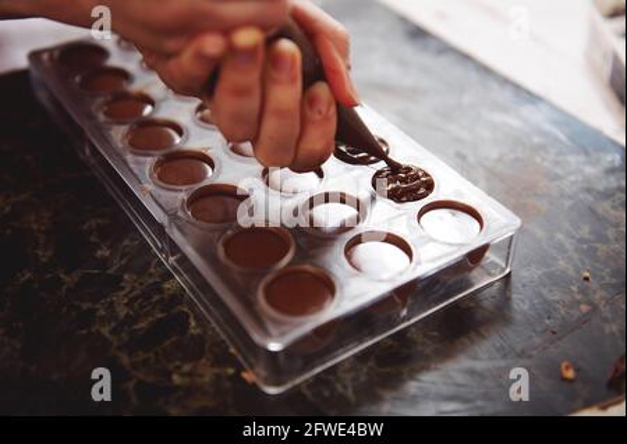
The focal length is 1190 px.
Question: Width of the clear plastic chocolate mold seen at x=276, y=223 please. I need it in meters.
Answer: 0.109 m

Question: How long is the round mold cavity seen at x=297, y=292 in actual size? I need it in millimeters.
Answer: 29 mm

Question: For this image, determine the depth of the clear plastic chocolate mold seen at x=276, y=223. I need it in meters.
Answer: 0.487 m

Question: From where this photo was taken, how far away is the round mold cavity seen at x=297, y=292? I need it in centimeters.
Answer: 45.7 cm

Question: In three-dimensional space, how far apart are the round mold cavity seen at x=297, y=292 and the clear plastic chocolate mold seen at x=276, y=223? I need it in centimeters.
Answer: 4.1 cm

